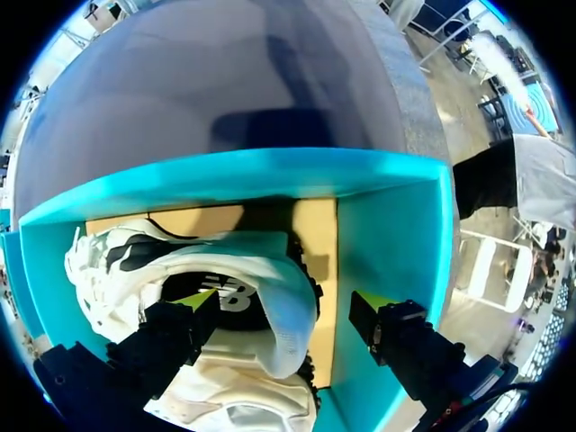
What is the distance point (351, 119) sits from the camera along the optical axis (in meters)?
0.197

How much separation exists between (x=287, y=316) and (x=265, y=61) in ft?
0.896

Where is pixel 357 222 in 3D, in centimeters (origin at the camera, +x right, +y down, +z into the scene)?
(5.8, 0.2, 14.9)

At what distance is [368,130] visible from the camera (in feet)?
0.655

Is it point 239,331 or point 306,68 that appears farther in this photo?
point 306,68

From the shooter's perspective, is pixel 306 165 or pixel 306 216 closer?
pixel 306 165

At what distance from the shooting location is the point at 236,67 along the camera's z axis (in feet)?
0.591

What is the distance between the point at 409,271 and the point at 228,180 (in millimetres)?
98

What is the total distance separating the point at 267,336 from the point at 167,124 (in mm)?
243

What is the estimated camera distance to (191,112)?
179mm

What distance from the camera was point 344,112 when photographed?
0.643ft

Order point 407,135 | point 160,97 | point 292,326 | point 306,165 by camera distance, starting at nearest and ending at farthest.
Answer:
1. point 306,165
2. point 292,326
3. point 160,97
4. point 407,135

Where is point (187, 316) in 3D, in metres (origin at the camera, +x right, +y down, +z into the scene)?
(-0.041, 0.040, 0.065)

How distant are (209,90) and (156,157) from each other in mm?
104

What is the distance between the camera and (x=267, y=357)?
0.084 metres

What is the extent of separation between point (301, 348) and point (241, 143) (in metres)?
0.189

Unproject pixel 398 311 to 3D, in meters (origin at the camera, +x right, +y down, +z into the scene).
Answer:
(0.049, 0.040, 0.066)

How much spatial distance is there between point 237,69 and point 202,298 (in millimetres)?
251

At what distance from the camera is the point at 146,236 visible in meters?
0.139

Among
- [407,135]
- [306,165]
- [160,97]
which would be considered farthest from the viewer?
[407,135]

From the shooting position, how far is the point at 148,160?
176mm

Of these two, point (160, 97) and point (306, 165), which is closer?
point (306, 165)

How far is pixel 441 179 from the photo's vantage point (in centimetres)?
6.0
